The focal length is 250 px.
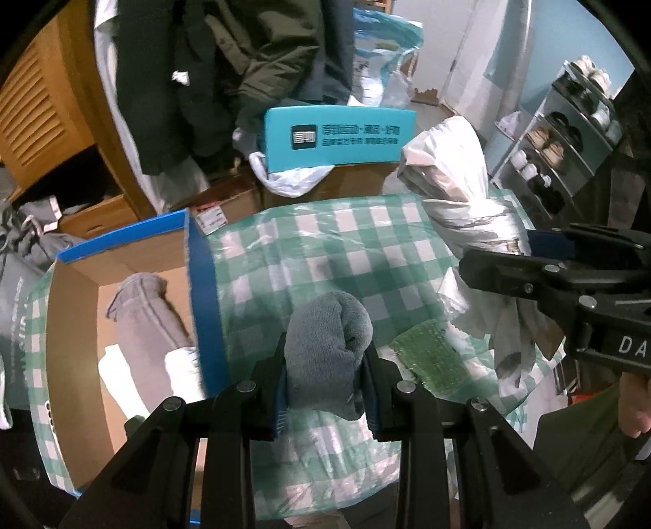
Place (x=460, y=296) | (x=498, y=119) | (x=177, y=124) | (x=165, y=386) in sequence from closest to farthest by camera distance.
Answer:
(x=460, y=296), (x=165, y=386), (x=177, y=124), (x=498, y=119)

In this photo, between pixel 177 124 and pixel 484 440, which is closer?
pixel 484 440

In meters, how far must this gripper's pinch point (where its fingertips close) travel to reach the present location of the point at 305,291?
0.179

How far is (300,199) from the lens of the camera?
587mm

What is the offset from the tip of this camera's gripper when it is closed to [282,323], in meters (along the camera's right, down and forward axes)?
(-0.048, 0.024, 0.158)

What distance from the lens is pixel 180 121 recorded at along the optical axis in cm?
37.3

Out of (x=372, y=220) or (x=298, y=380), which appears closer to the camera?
(x=298, y=380)

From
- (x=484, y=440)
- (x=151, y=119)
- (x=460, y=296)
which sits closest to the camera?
(x=484, y=440)

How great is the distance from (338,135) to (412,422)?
1.661 ft

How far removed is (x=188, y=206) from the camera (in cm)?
67.6

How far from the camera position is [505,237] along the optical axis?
8.9cm

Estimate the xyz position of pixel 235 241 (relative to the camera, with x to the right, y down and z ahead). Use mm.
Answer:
(-124, -45, 331)

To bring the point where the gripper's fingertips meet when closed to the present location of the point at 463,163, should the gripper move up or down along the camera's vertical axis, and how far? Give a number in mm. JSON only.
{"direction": "up", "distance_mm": 81}

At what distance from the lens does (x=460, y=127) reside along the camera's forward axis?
0.084 metres

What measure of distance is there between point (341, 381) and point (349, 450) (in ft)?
0.711

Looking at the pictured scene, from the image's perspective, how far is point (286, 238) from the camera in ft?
1.095

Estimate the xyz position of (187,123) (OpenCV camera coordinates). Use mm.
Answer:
(-281, -310, 390)

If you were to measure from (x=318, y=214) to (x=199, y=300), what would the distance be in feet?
0.713

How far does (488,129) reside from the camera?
3.922ft

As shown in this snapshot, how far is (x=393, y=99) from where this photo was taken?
0.454 metres

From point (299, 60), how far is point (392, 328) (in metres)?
0.459

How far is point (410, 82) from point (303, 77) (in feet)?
0.946

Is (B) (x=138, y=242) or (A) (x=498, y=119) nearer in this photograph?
(B) (x=138, y=242)

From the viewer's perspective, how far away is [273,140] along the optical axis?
0.419m

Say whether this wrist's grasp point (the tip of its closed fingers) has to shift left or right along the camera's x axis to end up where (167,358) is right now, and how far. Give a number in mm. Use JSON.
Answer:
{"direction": "left", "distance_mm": 153}

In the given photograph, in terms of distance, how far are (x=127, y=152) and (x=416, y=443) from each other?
2.320ft

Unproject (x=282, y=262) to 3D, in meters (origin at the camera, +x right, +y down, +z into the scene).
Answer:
(-0.053, -0.015, 0.316)
